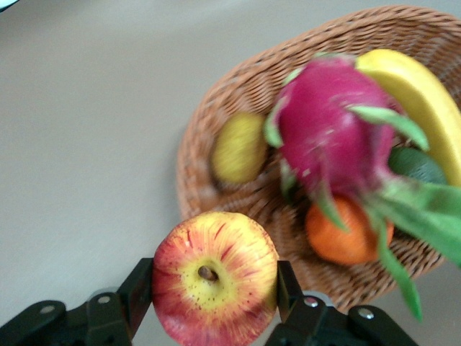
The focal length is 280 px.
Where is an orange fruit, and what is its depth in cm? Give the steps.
Position in the image: (340, 246)
Edges: (307, 236), (369, 226)
Span in pixels = √((369 − 307)² + (236 − 226)²) = 63 px
Physical span ≈ 5.3 cm
Depth = focal length × physical span ÷ span in pixels = 280 × 5.3 ÷ 63 = 23.6 cm
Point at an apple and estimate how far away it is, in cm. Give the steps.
Position in the image: (215, 272)
Edges: (152, 278), (276, 278)
Span in pixels = 276 − 152 = 124 px
Physical span ≈ 6.2 cm
Depth = focal length × physical span ÷ span in pixels = 280 × 6.2 ÷ 124 = 14.0 cm
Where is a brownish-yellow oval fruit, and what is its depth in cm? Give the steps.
Position in the image: (239, 154)
Edges: (235, 182), (244, 112)
Span in pixels = √((244 − 235)² + (182 − 112)²) = 71 px
Physical span ≈ 6.3 cm
Depth = focal length × physical span ÷ span in pixels = 280 × 6.3 ÷ 71 = 24.8 cm
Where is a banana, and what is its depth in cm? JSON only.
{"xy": [400, 75], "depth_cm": 26.8}
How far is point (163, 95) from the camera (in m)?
0.309
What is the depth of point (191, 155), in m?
0.241
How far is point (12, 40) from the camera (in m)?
0.301
